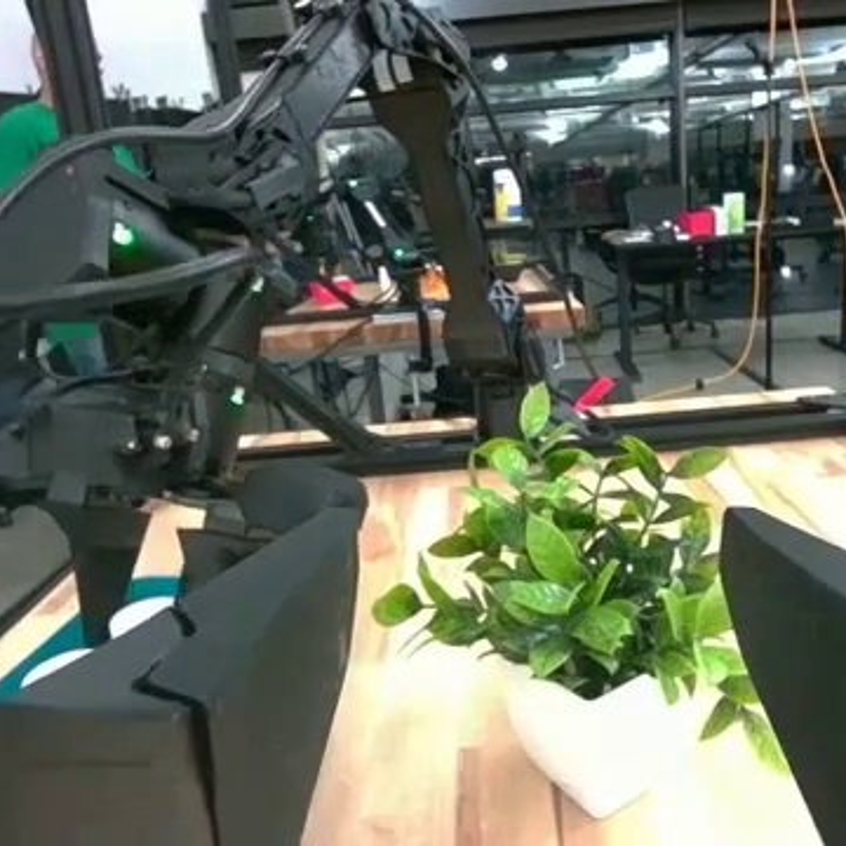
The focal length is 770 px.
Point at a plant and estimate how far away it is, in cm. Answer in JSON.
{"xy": [595, 607], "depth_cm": 30.3}
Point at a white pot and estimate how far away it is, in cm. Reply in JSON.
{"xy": [607, 743], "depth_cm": 32.3}
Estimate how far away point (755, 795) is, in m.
0.335
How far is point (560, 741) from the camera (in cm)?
32.6
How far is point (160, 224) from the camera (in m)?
0.349
